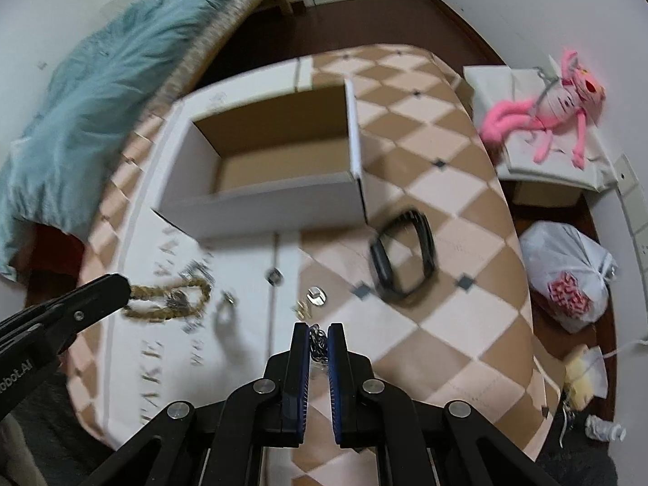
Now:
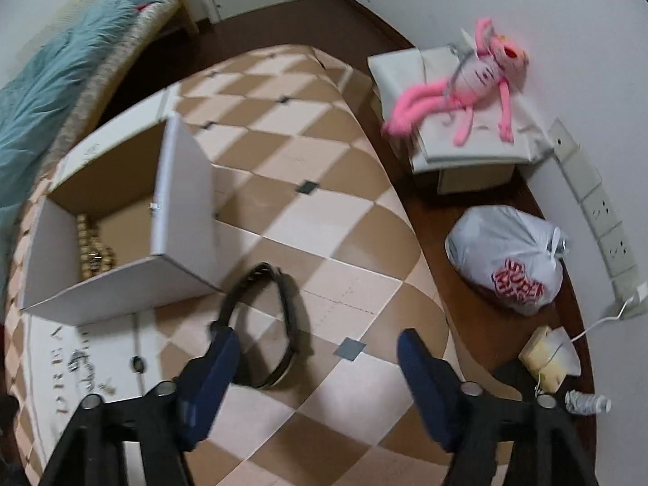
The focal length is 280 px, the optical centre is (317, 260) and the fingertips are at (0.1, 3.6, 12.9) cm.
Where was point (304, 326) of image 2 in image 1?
[435, 261]
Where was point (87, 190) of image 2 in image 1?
[228, 128]
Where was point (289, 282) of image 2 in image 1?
[429, 227]
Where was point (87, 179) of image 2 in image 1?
[233, 118]
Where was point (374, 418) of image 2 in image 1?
[477, 336]
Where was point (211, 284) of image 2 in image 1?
[366, 217]
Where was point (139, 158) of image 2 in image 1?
[290, 111]
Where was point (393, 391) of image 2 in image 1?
[493, 318]
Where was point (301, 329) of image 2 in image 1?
[434, 262]
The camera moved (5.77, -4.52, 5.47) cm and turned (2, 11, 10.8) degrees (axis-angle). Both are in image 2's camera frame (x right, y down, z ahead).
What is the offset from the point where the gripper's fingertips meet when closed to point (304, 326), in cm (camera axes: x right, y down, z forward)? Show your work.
In image 1: (435, 261)
Lens distortion: small
With the camera's turn undone = (435, 261) rotated by (-2, -11, -10.8) degrees = (375, 254)
Parallax in y = 254 - 326 = -72 px
Pixels from centre = 254 - 260 = -6 px
Depth = (focal length * move down - pixels from centre * move ahead) / parallax = (280 * (-4.52) - (-6) * 5.47) / (-72) = (-1265.6 - (-32.82)) / (-72) = -1232.78 / (-72) = 17.1 cm
Right of the camera = (x - centre x) * depth / focal length = (304 - 317) * 17.1 / 280 = -0.8 cm
Down from the camera = (y - centre y) * depth / focal length = (326 - 260) * 17.1 / 280 = 4.0 cm
Offset = (right, down, depth) - fingertips = (-0.8, 4.0, 17.1) - (0.1, 3.6, 12.9) = (-0.9, 0.4, 4.2) cm
If I closed now, would that point be between the fingertips? no
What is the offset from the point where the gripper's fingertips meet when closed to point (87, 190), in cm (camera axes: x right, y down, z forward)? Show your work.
In image 1: (228, 128)
Lens distortion: too large to triangulate
Depth ~ 18.8 cm
Right of the camera ~ -21.4 cm
Down from the camera ~ -6.4 cm
Offset = (right, down, depth) - fingertips = (-21.4, -6.4, 18.8) - (0.1, 3.6, 12.9) = (-21.5, -10.0, 5.9) cm
If I closed now, would that point be between the fingertips? no
